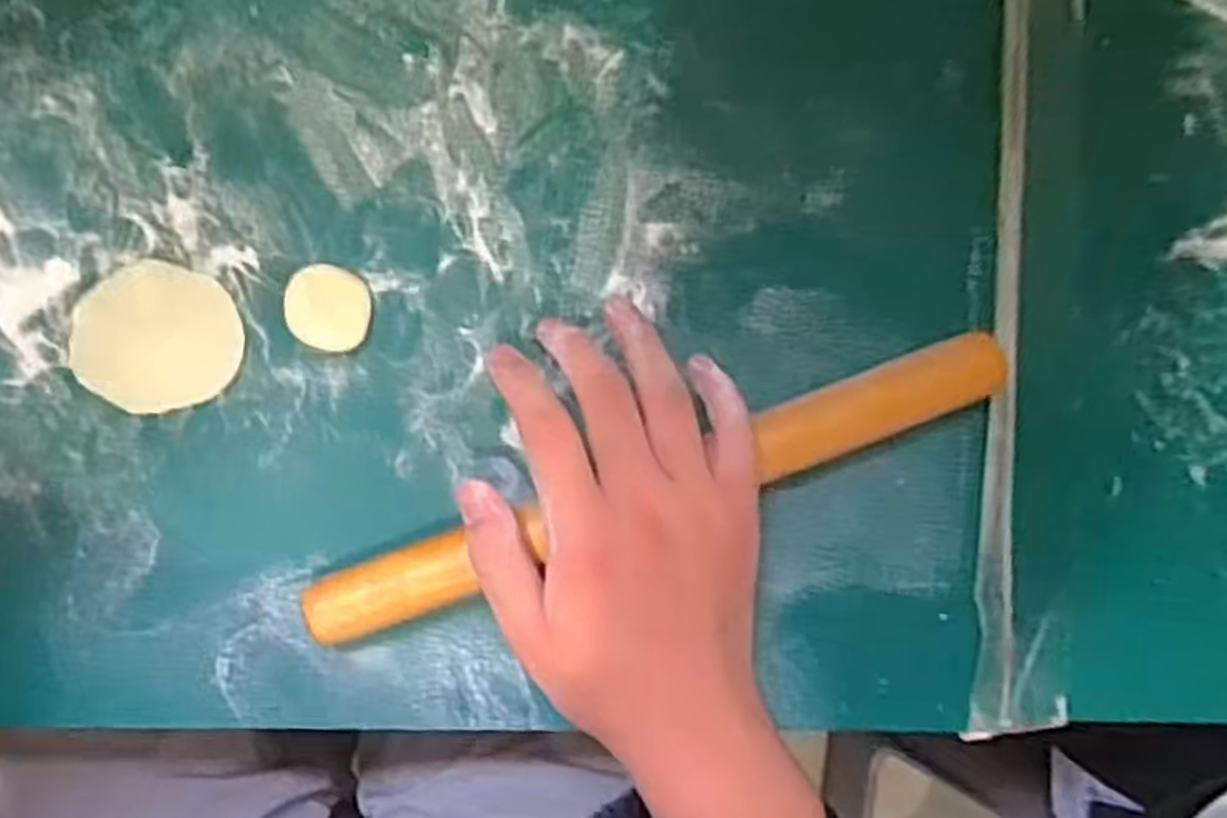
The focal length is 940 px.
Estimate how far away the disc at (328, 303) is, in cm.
38.5
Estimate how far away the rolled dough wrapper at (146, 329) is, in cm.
38.8
